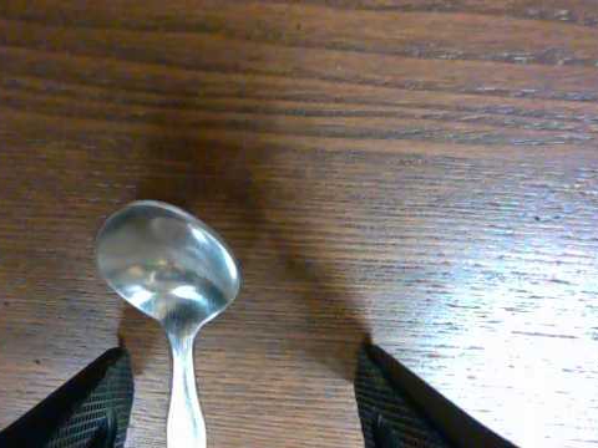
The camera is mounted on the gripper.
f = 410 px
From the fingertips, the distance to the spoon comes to 1.3 in.
